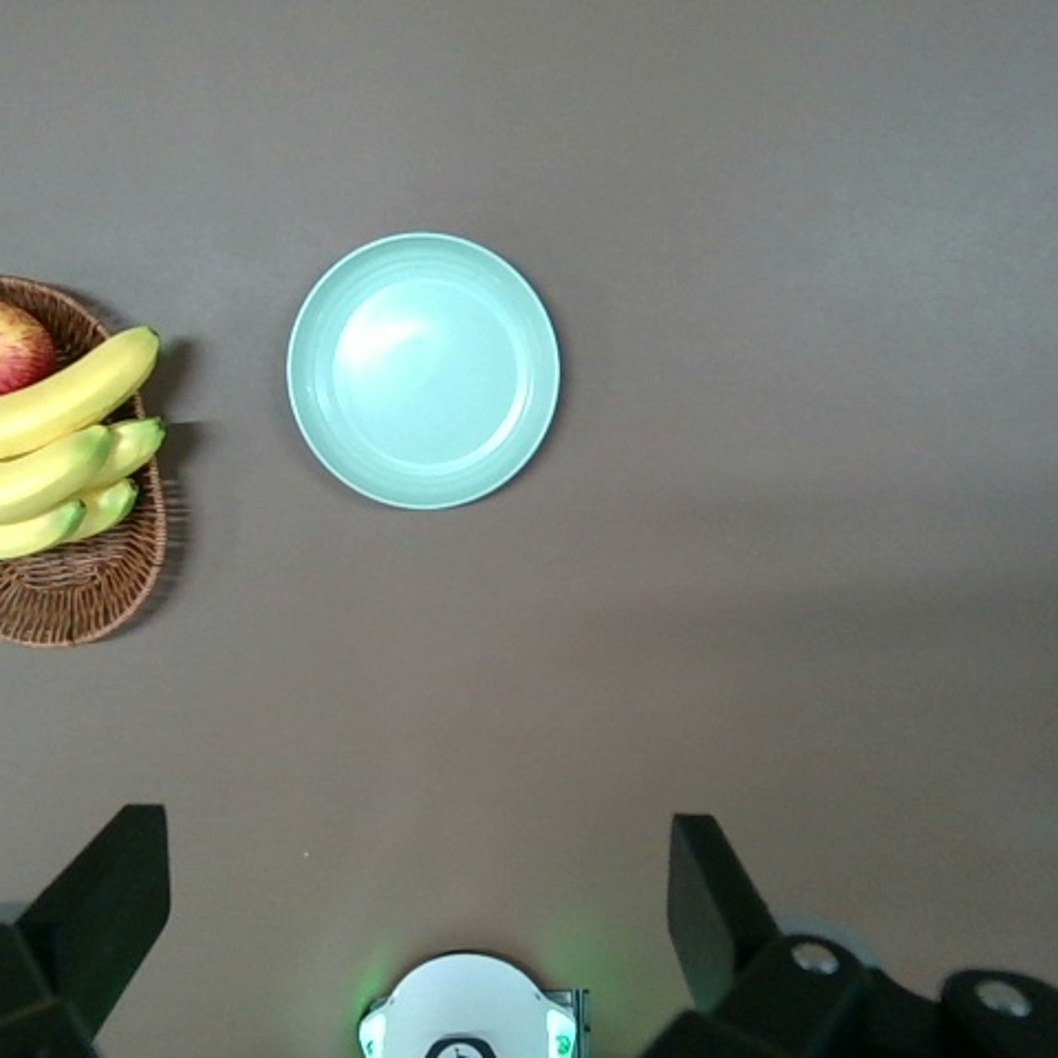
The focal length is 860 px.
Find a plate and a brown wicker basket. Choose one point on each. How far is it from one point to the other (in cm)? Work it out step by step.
Plate: at (426, 353), depth ≈ 64.0 cm
Brown wicker basket: at (62, 596), depth ≈ 67.6 cm
Gap across the image ≈ 34.5 cm
Depth gap = 67.6 - 64.0 = 3.6 cm
Distance = sqrt(gap across the image^2 + depth gap^2) = sqrt(34.5^2 + 3.6^2) = 34.7 cm
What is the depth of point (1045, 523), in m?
0.660
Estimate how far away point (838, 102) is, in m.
0.607
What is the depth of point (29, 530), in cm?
59.1
